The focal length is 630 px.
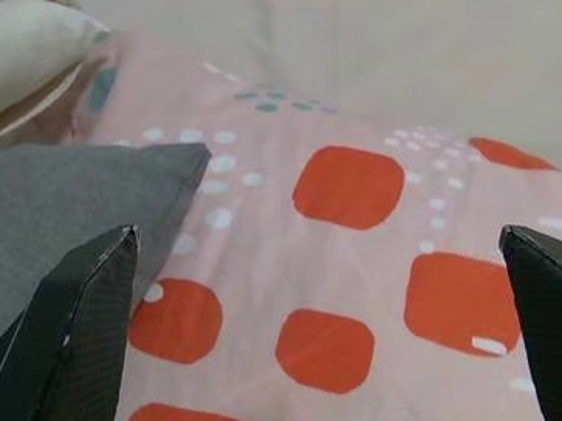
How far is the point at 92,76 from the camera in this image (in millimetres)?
497

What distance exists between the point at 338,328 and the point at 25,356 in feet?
0.826

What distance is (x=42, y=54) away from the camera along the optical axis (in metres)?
0.427

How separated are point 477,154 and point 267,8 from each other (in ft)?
1.372

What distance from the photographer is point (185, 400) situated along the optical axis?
317 mm

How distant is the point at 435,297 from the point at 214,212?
130 millimetres

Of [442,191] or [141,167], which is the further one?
[442,191]

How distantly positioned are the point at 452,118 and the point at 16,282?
47.4cm

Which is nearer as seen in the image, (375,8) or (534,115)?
(534,115)

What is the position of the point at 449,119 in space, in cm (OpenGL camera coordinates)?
(17.0, 9.1, -63.0)

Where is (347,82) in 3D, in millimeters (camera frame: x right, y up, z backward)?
(71, 135, -658)

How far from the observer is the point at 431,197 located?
14.25 inches

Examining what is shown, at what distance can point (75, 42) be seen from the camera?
45.3cm

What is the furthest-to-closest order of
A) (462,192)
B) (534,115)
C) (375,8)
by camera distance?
(375,8) > (534,115) > (462,192)

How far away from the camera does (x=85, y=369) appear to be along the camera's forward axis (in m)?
0.084

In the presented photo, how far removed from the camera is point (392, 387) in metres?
0.300

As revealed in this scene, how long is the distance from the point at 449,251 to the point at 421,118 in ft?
1.043

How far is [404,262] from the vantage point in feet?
1.098

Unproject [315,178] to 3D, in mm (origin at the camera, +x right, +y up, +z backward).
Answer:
(21, 19, -373)

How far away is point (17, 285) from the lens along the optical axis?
0.907 ft

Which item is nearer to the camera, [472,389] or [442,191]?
[472,389]

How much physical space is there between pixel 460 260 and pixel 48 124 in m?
0.325

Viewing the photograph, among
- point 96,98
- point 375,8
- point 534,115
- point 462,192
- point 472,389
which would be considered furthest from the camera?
point 375,8
